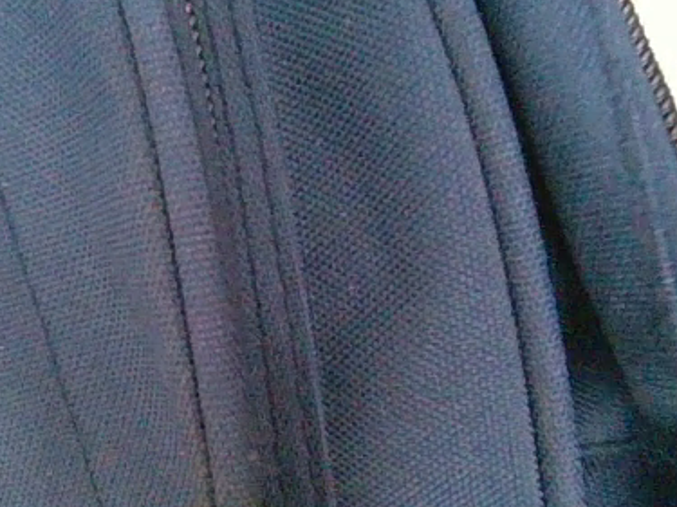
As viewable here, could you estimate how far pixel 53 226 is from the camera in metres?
0.093

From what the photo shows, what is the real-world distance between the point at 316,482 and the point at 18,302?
48mm

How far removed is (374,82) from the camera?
10.1cm

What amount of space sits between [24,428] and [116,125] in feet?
0.147

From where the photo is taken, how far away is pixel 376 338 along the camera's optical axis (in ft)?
0.324

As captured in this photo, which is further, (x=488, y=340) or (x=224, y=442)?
(x=488, y=340)

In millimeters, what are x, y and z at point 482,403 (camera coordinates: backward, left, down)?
(-99, -19, 20)

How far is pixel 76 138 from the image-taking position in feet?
0.299

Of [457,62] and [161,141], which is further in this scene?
[457,62]

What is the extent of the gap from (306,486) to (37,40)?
0.231 feet

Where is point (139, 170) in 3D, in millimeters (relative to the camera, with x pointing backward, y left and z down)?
(-86, 25, -10)

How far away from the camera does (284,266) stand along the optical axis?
9.2 centimetres

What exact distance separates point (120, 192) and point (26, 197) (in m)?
0.016

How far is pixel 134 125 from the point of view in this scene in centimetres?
8.6

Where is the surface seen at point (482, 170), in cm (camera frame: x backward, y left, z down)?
(-10.5, -2.0, -1.2)

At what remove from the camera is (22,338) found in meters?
0.094

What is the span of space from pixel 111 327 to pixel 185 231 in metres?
0.021

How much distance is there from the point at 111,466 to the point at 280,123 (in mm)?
53

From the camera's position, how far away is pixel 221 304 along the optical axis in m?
0.081

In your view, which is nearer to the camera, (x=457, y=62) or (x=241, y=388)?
(x=241, y=388)

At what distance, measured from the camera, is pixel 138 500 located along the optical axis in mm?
94
